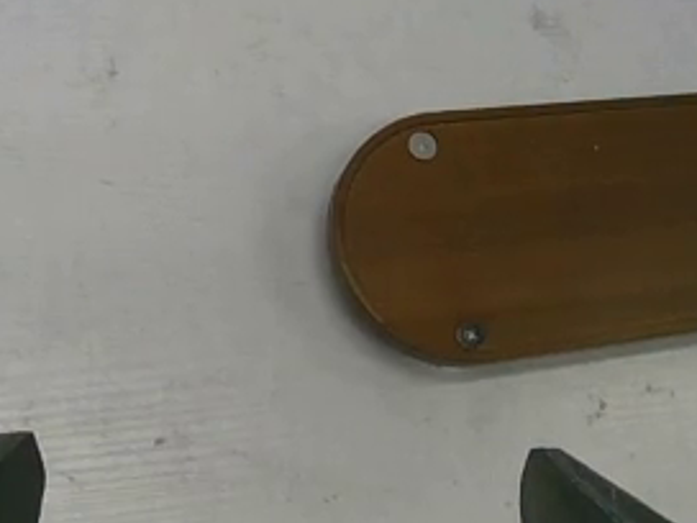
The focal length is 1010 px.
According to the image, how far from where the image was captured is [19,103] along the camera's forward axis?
0.382 meters

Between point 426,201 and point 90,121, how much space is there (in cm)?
13.2

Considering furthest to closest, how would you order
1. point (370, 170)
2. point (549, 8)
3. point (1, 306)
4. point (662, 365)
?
point (549, 8)
point (662, 365)
point (370, 170)
point (1, 306)

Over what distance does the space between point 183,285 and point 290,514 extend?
9.4 centimetres

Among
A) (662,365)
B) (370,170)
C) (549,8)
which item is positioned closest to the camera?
(370,170)

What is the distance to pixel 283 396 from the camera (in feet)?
1.233

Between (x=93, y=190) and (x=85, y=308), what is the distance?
4.6 cm

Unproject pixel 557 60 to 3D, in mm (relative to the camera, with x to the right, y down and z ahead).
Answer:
(92, -88, 457)

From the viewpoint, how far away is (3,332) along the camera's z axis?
355 mm

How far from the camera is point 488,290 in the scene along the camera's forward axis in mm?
383

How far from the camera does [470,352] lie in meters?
0.374

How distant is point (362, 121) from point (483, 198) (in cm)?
6.2

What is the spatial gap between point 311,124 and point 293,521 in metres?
0.158

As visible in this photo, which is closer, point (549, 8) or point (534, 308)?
point (534, 308)

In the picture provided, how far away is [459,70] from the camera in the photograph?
1.447 feet

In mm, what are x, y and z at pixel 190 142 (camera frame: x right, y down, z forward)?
(-62, -46, 397)

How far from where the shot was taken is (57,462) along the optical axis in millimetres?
346

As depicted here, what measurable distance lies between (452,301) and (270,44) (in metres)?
0.132

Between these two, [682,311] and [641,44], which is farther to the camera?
[641,44]

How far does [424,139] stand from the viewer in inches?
15.55

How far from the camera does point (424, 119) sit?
0.398 meters

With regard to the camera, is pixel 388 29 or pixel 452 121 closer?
pixel 452 121

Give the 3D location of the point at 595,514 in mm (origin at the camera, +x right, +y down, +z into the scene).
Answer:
(27, 28, 110)
